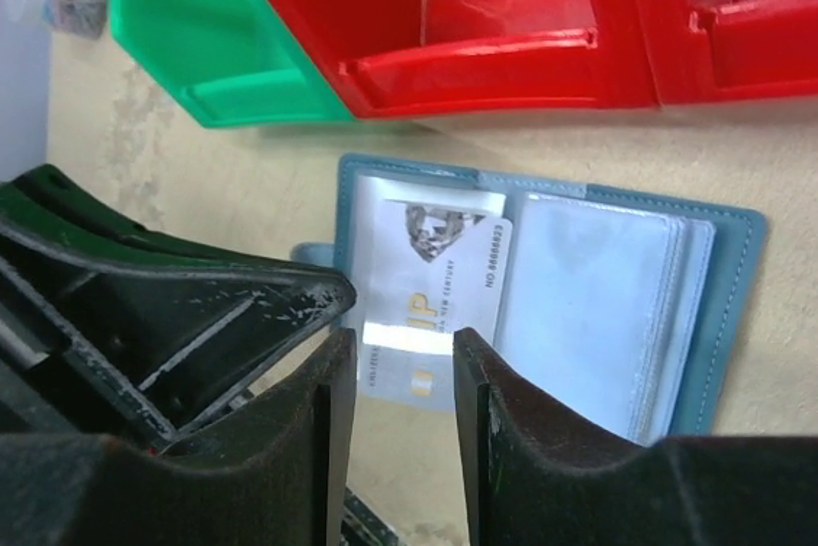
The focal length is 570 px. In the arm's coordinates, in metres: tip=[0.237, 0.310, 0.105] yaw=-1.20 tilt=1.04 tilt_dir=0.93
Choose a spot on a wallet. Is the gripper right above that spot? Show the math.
Wallet: at (606, 291)
Where the gripper would land: (548, 312)
Offset right in the picture ~ 0.022 m
Offset up in the picture ~ 0.009 m
Picture right, in the arm's axes = (cos(yaw), sin(yaw)) = (cos(-1.20), sin(-1.20)) = (0.362, -0.932)
Picture up, in the arm's axes = (-sin(yaw), cos(yaw)) = (0.932, 0.362)
Move = offset right * picture right + offset up * picture up = 0.022 * (0.362, -0.932) + 0.009 * (0.932, 0.362) = (0.016, -0.017) m
Goal = tip + move = (0.237, 0.310) + (0.016, -0.017) = (0.253, 0.293) m
Distance to move = sqrt(0.016**2 + (-0.017)**2) = 0.023 m
Lined up (within 0.02 m)? 0.023 >= 0.02, so no
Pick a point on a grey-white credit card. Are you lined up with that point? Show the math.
Grey-white credit card: at (438, 259)
Where the gripper would land: (548, 312)
Offset right in the picture ~ -0.047 m
Offset up in the picture ~ 0.018 m
Picture right, in the arm's axes = (cos(yaw), sin(yaw)) = (cos(-1.20), sin(-1.20)) = (0.362, -0.932)
Picture up, in the arm's axes = (-sin(yaw), cos(yaw)) = (0.932, 0.362)
Move = offset right * picture right + offset up * picture up = -0.047 * (0.362, -0.932) + 0.018 * (0.932, 0.362) = (0.000, 0.050) m
Goal = tip + move = (0.237, 0.310) + (0.000, 0.050) = (0.237, 0.360) m
Distance to move = sqrt(0.000**2 + 0.050**2) = 0.050 m
Lined up (within 0.02 m)? 0.050 >= 0.02, so no
